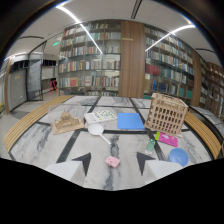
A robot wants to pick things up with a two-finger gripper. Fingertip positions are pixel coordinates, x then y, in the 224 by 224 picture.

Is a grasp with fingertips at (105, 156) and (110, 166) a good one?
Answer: No

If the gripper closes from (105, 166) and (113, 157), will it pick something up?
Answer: Yes

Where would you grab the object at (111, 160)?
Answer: [[104, 162], [119, 166]]

